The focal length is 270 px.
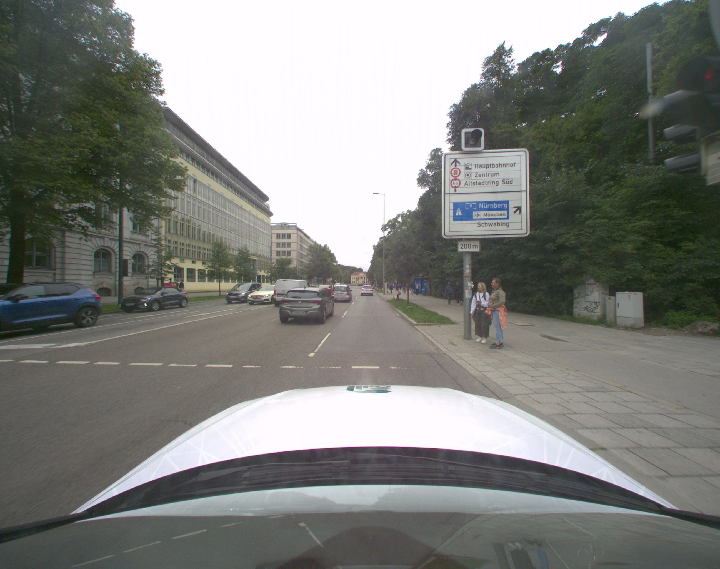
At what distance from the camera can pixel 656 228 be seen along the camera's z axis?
999 centimetres

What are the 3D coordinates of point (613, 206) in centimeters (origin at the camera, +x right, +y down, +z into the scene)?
(1017, -311, 1103)

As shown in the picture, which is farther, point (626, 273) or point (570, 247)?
point (570, 247)

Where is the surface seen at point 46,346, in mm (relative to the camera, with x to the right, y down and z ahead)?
(-7702, 1512, 6517)

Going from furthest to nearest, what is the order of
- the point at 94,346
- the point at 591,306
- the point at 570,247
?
1. the point at 570,247
2. the point at 591,306
3. the point at 94,346

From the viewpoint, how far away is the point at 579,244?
1132cm

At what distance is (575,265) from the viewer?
10827mm

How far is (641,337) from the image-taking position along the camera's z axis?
721cm

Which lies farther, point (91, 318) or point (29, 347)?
point (91, 318)

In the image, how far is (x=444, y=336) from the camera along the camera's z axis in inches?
321

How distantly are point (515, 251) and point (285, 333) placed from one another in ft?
35.3

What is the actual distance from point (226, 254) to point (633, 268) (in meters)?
33.3

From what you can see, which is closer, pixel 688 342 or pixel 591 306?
pixel 688 342

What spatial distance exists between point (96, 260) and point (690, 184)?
1579 inches

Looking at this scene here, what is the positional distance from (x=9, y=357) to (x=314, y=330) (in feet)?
21.6

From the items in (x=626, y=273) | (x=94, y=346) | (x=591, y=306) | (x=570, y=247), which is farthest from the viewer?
(x=570, y=247)

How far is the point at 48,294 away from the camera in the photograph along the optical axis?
9.03m

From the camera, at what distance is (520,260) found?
13.8 meters

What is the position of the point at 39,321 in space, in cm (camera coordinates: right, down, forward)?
(-1001, 117, 829)

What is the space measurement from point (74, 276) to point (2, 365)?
1014 inches

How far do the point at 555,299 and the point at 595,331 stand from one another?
4048 mm

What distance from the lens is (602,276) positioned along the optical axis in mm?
9686

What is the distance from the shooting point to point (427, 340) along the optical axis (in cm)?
769
